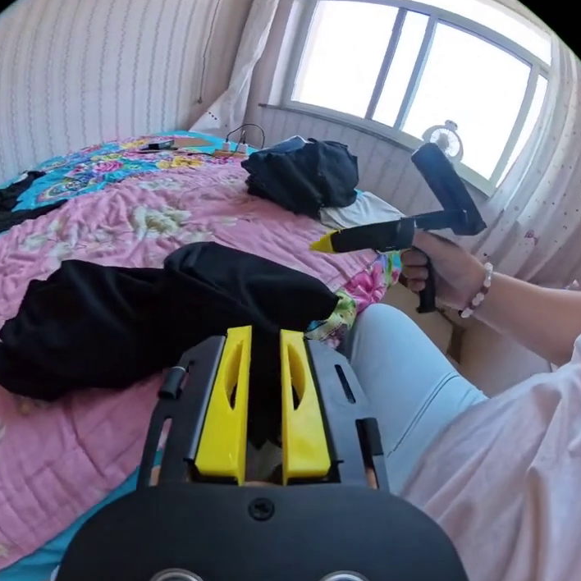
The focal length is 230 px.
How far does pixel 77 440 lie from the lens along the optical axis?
182 mm

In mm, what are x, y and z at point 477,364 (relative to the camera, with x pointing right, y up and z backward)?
(1242, -427, -1185)

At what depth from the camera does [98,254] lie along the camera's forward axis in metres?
0.44

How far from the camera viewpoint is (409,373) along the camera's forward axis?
1.170ft

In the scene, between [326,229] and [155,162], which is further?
[155,162]

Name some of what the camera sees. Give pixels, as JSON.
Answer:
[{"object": "black long pants", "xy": [145, 312]}]

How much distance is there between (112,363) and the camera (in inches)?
9.42

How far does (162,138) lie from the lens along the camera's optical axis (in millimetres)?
1494

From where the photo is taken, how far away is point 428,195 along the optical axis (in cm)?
154.8

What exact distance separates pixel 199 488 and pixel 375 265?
2.479ft

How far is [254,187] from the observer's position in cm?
84.4

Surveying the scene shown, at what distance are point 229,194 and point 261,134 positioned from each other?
6.142 ft

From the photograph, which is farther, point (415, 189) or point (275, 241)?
point (415, 189)

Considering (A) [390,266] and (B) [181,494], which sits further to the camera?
(A) [390,266]

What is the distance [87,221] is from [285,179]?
2.132ft

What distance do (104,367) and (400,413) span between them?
445mm

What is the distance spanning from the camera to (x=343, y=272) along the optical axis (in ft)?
2.03

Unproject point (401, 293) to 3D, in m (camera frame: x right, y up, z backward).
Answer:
(0.948, -0.002, -1.860)
